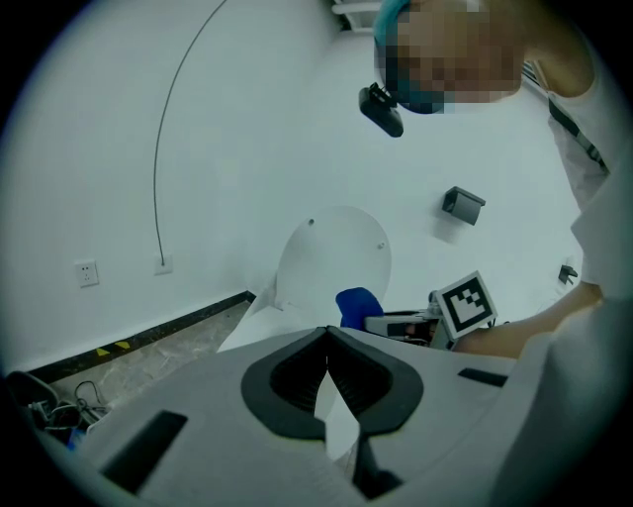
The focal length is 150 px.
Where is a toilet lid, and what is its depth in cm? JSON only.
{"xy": [337, 251], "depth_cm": 50.2}
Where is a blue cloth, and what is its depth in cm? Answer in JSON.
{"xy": [357, 303], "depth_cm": 25.8}
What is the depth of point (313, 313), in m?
0.495
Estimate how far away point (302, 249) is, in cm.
51.1
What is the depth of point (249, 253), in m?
1.016
